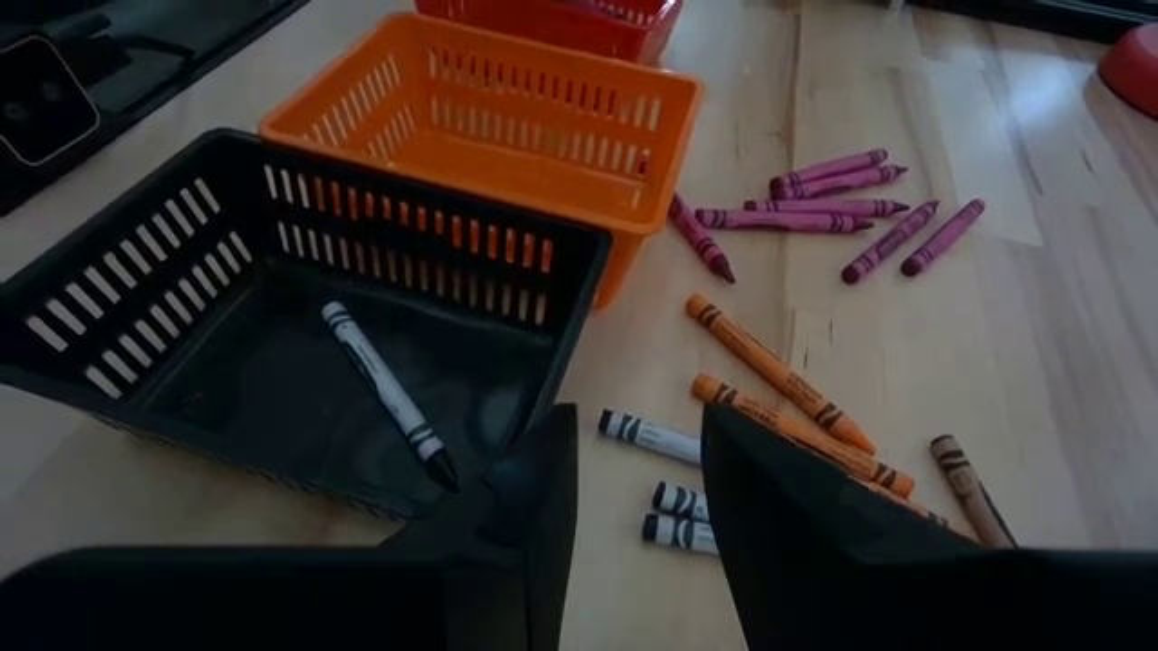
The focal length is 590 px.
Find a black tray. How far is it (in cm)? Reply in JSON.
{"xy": [274, 292], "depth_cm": 23.3}
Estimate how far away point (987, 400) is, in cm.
23.8
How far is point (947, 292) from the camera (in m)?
0.277
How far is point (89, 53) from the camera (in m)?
0.276
